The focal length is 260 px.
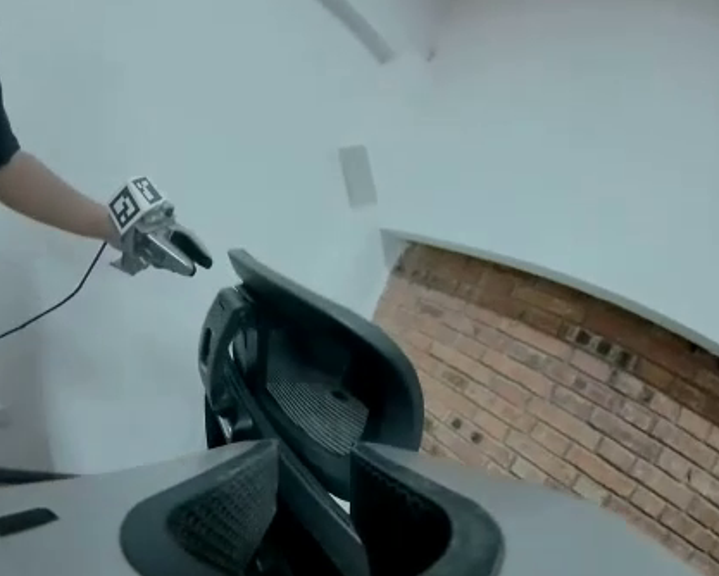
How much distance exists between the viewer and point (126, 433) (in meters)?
0.630

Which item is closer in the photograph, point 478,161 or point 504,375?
point 504,375

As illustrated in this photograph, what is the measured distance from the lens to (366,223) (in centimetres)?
102.2

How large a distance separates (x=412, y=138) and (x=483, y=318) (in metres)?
0.770

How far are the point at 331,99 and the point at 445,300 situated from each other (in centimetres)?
88.3

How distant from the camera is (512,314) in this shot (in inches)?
31.10

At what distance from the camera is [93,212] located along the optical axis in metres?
0.301

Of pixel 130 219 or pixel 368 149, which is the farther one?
pixel 368 149

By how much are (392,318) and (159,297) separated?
85.2cm

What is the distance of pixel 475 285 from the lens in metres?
0.890

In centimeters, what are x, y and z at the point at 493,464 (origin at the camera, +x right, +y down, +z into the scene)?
(43.1, 52.0, 66.5)

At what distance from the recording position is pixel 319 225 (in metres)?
1.036

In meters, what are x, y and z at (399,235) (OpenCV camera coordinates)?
(0.154, -0.203, 1.017)

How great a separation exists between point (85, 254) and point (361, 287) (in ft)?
3.149

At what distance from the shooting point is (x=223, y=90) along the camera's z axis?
0.660m

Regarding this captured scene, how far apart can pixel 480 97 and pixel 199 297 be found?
1.294 meters

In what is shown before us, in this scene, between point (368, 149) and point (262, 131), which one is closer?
point (262, 131)

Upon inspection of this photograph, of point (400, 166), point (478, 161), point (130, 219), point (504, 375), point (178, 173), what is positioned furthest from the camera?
point (400, 166)

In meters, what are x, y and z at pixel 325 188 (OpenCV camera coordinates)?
(-0.129, -0.395, 1.010)

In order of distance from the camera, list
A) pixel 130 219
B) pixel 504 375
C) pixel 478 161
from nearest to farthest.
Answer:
pixel 130 219 < pixel 504 375 < pixel 478 161

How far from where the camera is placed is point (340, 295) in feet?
3.312

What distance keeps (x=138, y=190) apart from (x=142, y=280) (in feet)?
1.444

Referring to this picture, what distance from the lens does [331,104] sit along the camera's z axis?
932 mm
